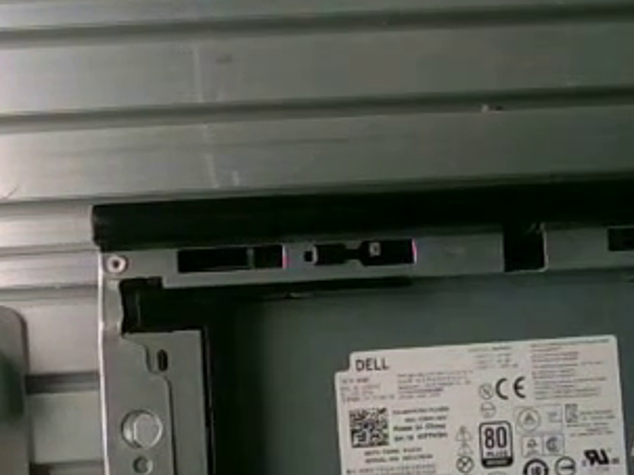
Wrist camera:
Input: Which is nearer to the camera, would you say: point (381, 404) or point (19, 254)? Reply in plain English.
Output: I'd say point (381, 404).
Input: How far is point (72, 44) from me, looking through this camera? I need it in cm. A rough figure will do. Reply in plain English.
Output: I'd estimate 38 centimetres.
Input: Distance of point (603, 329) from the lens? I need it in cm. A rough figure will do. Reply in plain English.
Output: The camera is 24 centimetres from point (603, 329).
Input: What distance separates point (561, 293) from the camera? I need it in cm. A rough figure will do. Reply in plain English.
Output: Maybe 24 centimetres.
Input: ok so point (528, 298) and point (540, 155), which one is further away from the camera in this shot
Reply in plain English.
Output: Farther: point (540, 155)
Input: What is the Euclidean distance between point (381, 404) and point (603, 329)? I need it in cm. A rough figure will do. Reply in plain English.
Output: It comes to 6 centimetres.
